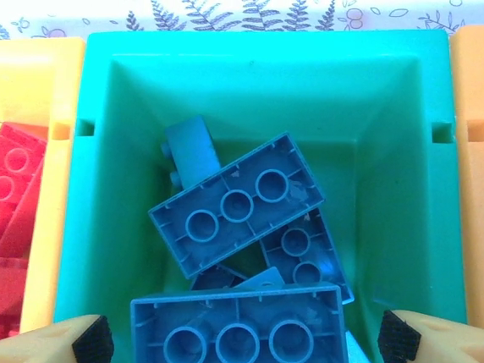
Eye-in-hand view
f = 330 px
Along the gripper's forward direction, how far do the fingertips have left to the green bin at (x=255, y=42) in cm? around 5.1 centimetres
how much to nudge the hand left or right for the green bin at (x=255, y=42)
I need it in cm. right by 0.4 centimetres
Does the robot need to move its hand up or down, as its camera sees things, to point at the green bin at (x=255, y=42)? up
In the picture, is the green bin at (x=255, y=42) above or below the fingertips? above
